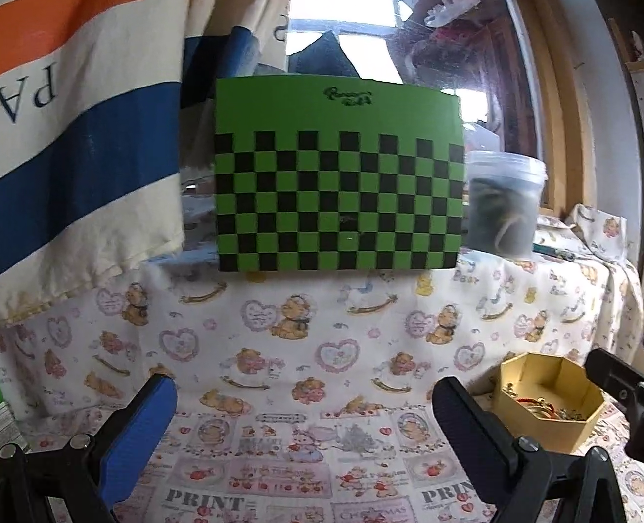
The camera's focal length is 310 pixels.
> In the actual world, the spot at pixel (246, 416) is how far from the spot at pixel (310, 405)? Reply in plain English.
I'd say 6.0 cm.
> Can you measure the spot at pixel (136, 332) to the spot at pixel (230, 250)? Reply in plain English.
About 12.0 cm apart.
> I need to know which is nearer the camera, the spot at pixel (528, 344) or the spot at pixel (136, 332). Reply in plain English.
The spot at pixel (136, 332) is closer.
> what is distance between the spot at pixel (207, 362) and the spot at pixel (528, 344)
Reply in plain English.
Looks like 32.7 cm.
